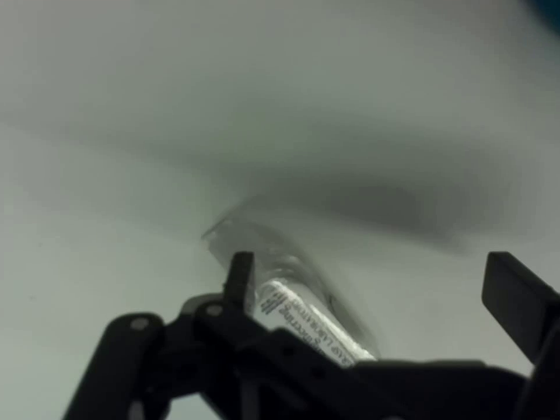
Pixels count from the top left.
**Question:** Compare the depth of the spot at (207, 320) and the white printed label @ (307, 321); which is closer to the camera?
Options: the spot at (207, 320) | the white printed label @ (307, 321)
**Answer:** the spot at (207, 320)

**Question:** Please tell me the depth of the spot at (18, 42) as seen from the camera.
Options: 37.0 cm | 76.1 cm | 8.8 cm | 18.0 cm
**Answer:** 18.0 cm

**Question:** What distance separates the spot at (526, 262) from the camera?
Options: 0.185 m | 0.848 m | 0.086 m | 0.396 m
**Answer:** 0.185 m

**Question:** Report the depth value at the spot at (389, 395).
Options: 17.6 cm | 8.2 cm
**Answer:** 8.2 cm

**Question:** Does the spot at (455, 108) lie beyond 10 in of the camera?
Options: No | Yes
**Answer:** No

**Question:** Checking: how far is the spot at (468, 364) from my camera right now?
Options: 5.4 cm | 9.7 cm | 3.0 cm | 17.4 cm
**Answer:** 9.7 cm

